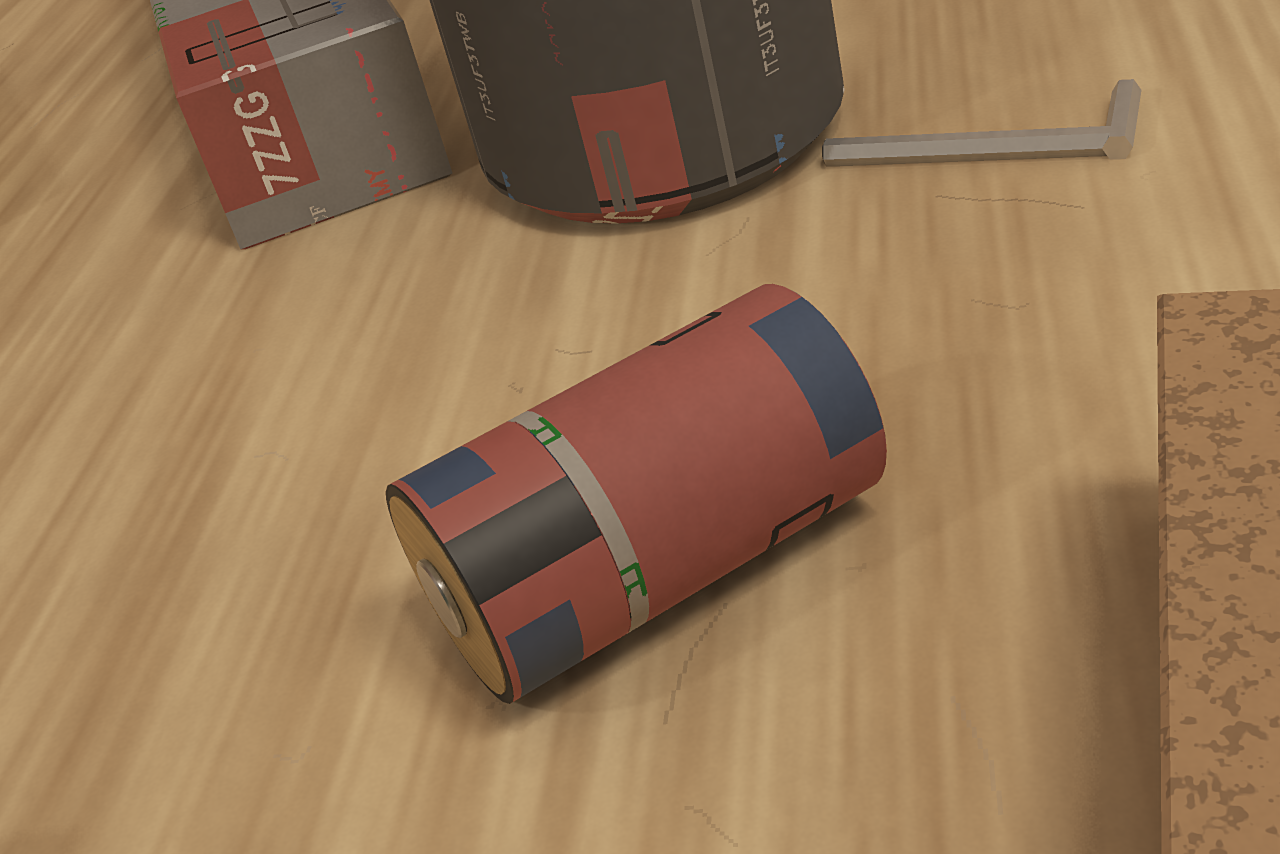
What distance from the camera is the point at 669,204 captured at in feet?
0.99

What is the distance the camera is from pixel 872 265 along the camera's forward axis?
0.28m

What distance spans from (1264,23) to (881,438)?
0.534ft

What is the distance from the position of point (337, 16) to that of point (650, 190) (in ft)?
0.27

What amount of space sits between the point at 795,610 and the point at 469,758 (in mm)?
48

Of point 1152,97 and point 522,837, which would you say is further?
point 1152,97

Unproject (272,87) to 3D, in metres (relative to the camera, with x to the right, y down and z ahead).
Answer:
(-0.074, -0.069, 0.321)

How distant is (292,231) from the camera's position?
1.113 ft

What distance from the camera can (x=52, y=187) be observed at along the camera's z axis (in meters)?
0.39

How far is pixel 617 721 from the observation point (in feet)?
0.68

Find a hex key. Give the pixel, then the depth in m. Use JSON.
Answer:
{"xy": [998, 142], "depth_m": 0.298}

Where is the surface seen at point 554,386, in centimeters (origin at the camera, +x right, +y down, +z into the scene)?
(-1.5, -0.7, 27.3)

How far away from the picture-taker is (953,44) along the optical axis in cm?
34.3

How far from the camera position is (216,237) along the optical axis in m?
0.35

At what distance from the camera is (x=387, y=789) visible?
0.680 ft

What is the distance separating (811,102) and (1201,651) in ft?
0.59

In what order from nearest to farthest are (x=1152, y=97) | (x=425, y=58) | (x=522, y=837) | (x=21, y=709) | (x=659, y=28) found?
(x=522, y=837) < (x=21, y=709) < (x=659, y=28) < (x=1152, y=97) < (x=425, y=58)

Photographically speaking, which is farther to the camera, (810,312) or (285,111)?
(285,111)
